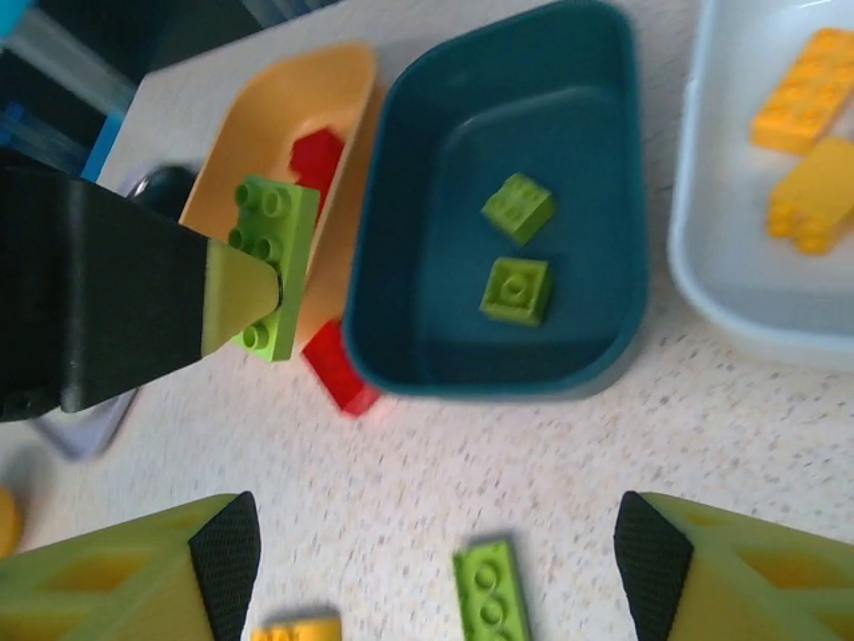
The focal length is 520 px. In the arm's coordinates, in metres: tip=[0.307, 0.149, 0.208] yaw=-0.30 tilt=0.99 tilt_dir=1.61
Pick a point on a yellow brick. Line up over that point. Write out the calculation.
Yellow brick: pixel (810, 94)
Going straight down, the gripper lands at: (622, 554)
Gap right in the image ≈ 0.131 m
Gap up in the image ≈ 0.212 m
Image right, in the arm's axes = (cos(yaw), sin(yaw)) = (cos(-0.30), sin(-0.30)) = (0.955, -0.296)
Image up, in the arm's axes = (-sin(yaw), cos(yaw)) = (0.296, 0.955)
Move = gap right × image right + gap up × image up = 0.131 × (0.955, -0.296) + 0.212 × (0.296, 0.955) = (0.188, 0.164) m
Target = tip + move = (0.307, 0.149) + (0.188, 0.164) = (0.495, 0.313) m
Distance to move = √(0.188² + 0.164²) = 0.249 m
Lined up already (within 0.02 m)? 0.249 ≥ 0.02, so no
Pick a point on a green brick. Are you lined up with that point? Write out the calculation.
Green brick: pixel (521, 207)
Going straight down, the gripper lands at: (622, 554)
Gap right in the image ≈ -0.026 m
Gap up in the image ≈ 0.199 m
Image right, in the arm's axes = (cos(yaw), sin(yaw)) = (cos(-0.30), sin(-0.30)) = (0.955, -0.296)
Image up, in the arm's axes = (-sin(yaw), cos(yaw)) = (0.296, 0.955)
Move = gap right × image right + gap up × image up = -0.026 × (0.955, -0.296) + 0.199 × (0.296, 0.955) = (0.034, 0.198) m
Target = tip + move = (0.307, 0.149) + (0.034, 0.198) = (0.341, 0.347) m
Distance to move = √(0.034² + 0.198²) = 0.201 m
Lined up (within 0.02 m)? 0.201 ≥ 0.02, so no
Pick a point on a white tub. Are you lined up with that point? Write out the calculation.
White tub: pixel (781, 303)
Going straight down, the gripper lands at: (622, 554)
Gap right in the image ≈ 0.094 m
Gap up in the image ≈ 0.111 m
Image right, in the arm's axes = (cos(yaw), sin(yaw)) = (cos(-0.30), sin(-0.30)) = (0.955, -0.296)
Image up, in the arm's axes = (-sin(yaw), cos(yaw)) = (0.296, 0.955)
Move = gap right × image right + gap up × image up = 0.094 × (0.955, -0.296) + 0.111 × (0.296, 0.955) = (0.123, 0.078) m
Target = tip + move = (0.307, 0.149) + (0.123, 0.078) = (0.430, 0.227) m
Distance to move = √(0.123² + 0.078²) = 0.146 m
Lined up (within 0.02 m)? 0.146 ≥ 0.02, so no
